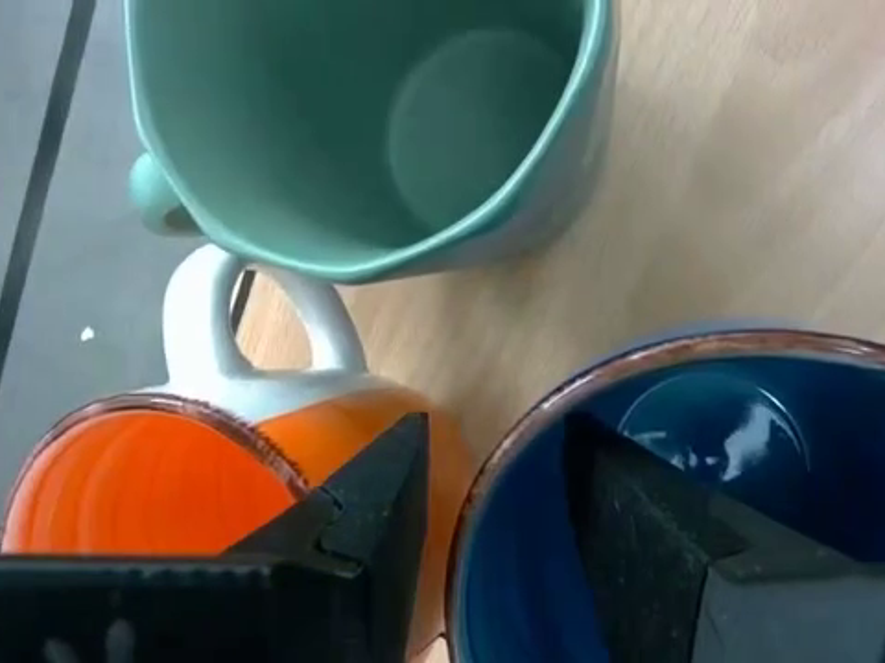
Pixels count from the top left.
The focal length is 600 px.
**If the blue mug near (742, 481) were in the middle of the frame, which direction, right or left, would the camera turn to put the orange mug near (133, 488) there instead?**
Left.

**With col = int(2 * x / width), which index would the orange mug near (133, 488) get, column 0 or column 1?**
Column 0.

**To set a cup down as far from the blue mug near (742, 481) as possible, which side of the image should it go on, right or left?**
Left.

